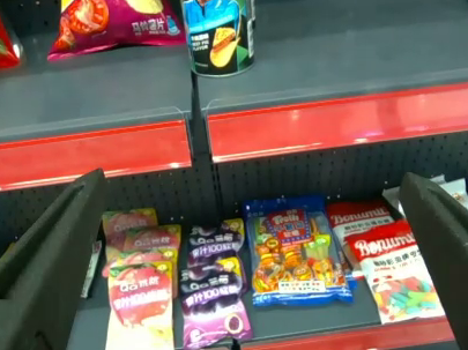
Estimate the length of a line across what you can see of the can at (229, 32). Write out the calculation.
True span ≈ 6.5 cm
Opposite edges: (186, 32), (253, 32)
Span in the image = 253 − 186 = 67 px
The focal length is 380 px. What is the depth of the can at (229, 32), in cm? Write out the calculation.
Depth = focal length × true span ÷ span in the image = 380 × 6.5 ÷ 67 = 36.9 cm
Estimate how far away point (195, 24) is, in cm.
35.2
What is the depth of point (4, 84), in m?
0.428
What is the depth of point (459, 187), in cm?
72.2
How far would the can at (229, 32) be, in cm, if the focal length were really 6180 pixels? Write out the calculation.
Depth = focal length × true span ÷ span in the image = 6180 × 6.5 ÷ 67 = 599.6 cm
